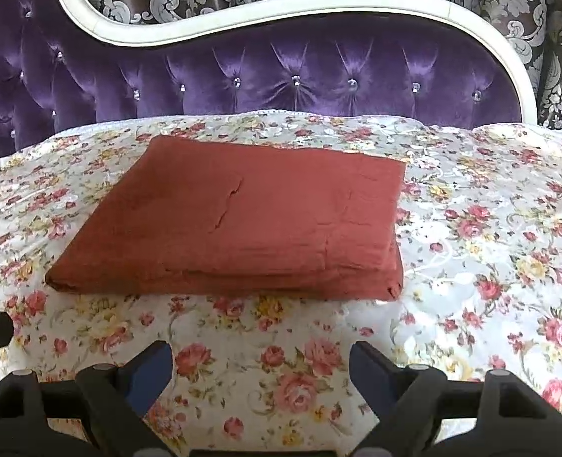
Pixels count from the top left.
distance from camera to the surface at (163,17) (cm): 64.4
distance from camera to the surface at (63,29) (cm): 57.2
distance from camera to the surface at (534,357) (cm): 20.9
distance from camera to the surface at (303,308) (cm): 26.4
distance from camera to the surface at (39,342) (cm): 25.2
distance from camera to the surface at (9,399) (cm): 6.5
